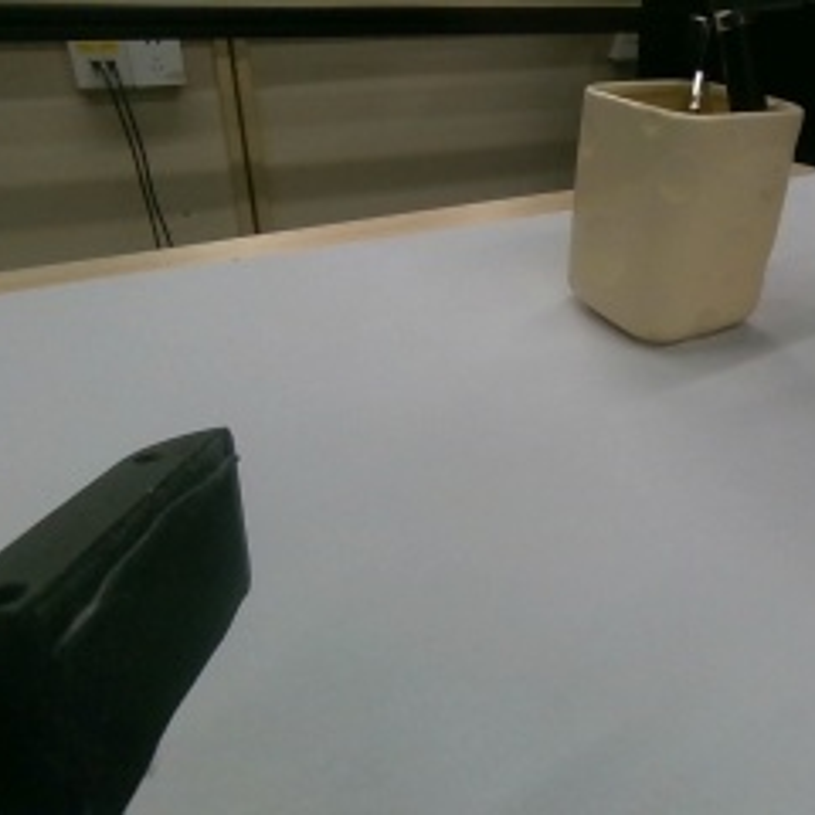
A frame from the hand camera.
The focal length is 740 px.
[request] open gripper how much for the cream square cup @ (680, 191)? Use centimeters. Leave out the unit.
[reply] 9.4
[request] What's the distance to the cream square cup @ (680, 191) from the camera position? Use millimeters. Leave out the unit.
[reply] 314
